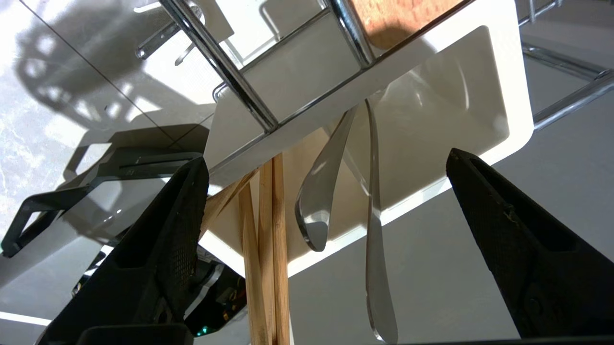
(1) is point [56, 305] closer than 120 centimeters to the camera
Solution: Yes
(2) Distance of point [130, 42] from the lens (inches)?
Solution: Approx. 23.6 inches
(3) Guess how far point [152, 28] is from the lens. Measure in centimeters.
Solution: Approx. 60.0 centimeters
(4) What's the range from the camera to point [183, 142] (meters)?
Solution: Approx. 0.723 meters
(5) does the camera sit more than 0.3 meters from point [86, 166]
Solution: Yes
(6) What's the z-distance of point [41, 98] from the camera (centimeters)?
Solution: Approx. 63.0 centimeters
